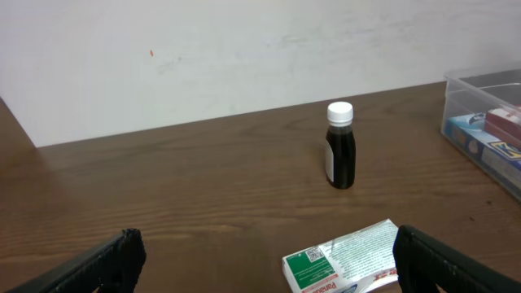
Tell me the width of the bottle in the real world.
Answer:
35 mm
